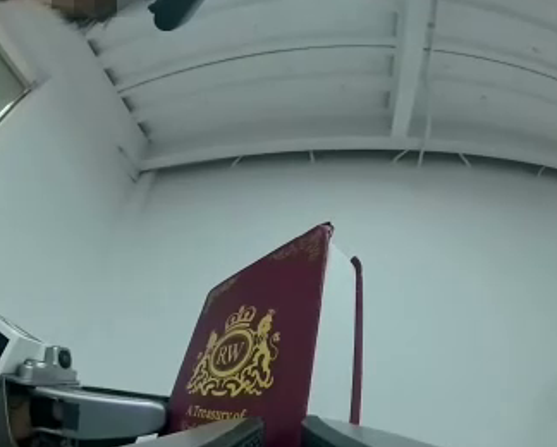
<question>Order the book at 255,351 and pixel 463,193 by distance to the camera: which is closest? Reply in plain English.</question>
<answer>Weighing the book at 255,351 against pixel 463,193 for camera distance, the nearer is the book at 255,351.</answer>
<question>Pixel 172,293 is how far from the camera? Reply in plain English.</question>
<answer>From the viewpoint of this photo, pixel 172,293 is 4.5 feet away.</answer>
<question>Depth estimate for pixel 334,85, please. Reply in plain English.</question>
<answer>Pixel 334,85 lies at roughly 5.1 feet from the camera.</answer>
